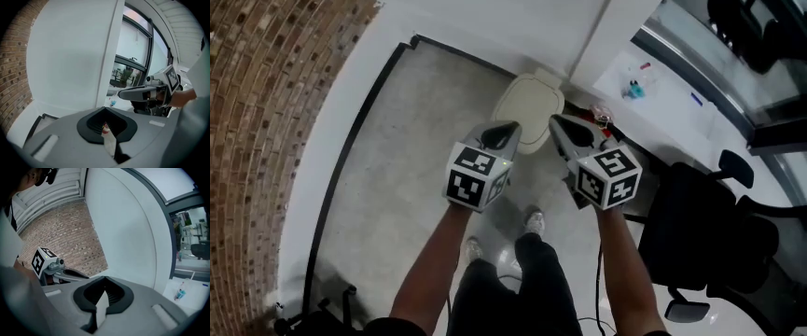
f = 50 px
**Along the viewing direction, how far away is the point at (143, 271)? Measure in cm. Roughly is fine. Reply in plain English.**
The point at (143, 271) sits about 35 cm away.

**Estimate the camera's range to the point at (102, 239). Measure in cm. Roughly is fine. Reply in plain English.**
It's about 100 cm away.

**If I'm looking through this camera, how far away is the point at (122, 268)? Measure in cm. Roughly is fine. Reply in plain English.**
About 66 cm.

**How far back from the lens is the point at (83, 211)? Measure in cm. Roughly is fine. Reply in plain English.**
Looks like 103 cm.

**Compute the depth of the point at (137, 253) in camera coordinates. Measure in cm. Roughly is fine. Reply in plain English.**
Close to 37 cm.

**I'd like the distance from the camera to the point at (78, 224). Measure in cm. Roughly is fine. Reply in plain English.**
Maybe 101 cm.

